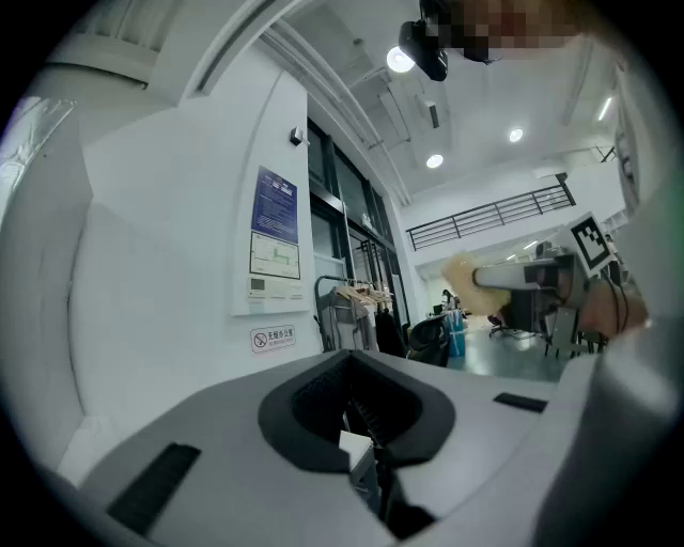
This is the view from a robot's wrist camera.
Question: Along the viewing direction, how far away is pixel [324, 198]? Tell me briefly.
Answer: Around 1.71 m.

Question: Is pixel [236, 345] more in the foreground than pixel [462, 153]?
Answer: Yes.

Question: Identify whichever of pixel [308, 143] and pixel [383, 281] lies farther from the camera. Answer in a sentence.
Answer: Pixel [383, 281] is the farther one.

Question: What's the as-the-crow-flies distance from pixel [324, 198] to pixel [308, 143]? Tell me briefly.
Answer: Straight line: 0.60 m.

